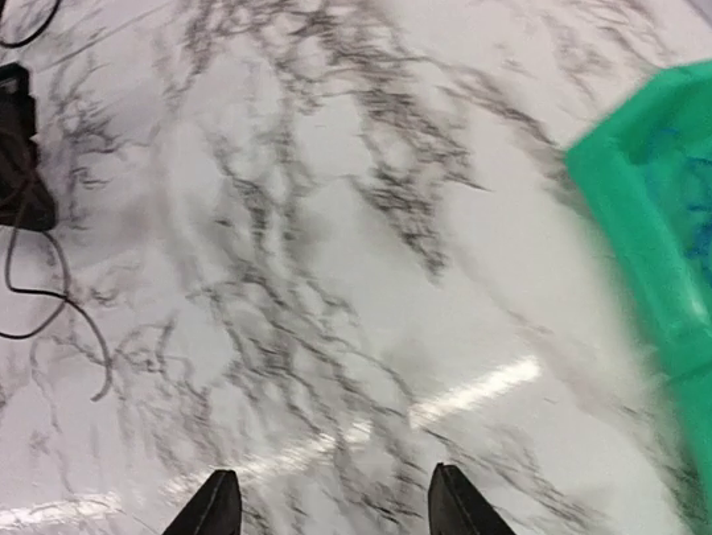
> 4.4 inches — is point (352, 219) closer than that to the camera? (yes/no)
no
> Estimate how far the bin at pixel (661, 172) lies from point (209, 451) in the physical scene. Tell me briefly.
Around 11.3 inches, point to point.
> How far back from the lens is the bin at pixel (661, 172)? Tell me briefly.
Somewhere near 8.8 inches.
